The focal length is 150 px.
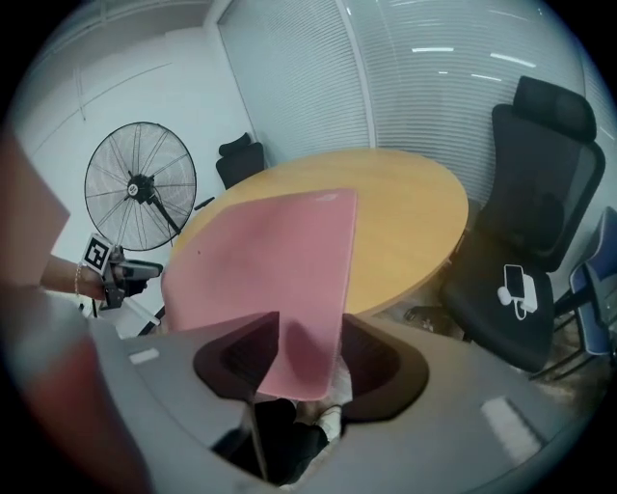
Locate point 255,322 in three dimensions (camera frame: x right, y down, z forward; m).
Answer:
(-0.031, 0.044, 0.073)

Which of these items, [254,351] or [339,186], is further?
[339,186]

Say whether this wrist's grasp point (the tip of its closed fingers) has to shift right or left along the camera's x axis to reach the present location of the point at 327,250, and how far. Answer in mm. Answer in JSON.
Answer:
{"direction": "right", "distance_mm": 25}

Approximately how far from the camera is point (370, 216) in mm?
229

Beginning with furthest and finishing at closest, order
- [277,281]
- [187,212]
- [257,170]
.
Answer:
[257,170] → [187,212] → [277,281]

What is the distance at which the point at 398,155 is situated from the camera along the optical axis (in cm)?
47.6

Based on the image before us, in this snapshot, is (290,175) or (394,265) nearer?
(394,265)

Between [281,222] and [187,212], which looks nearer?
[281,222]

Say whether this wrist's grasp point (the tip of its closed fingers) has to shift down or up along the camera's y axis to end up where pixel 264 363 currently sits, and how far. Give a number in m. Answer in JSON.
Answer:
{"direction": "down", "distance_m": 0.024}

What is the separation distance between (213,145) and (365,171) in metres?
1.511

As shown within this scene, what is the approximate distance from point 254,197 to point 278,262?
39.4 cm

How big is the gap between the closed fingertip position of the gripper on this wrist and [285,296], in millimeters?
30

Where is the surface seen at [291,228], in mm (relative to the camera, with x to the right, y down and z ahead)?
(-27, -22, 205)

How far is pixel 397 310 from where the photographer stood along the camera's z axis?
30.39 inches

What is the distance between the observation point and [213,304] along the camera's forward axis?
0.141 meters

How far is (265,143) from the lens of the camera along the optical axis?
3.833ft

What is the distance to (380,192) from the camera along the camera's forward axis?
0.924ft

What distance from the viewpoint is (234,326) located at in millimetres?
64

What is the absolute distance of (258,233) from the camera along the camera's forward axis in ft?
0.703

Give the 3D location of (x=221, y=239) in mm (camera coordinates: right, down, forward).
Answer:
(-161, -7, 238)

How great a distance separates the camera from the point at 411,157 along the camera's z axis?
440 mm

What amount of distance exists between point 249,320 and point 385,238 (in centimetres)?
18.2

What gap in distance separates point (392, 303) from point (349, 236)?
99 mm

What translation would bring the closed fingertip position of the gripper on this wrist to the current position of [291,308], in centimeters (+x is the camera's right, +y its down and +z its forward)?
(-1.0, 0.6, 1.9)

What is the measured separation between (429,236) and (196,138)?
5.766ft

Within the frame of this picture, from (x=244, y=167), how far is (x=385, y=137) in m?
1.203

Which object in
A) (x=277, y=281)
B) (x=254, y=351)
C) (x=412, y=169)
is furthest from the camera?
(x=412, y=169)
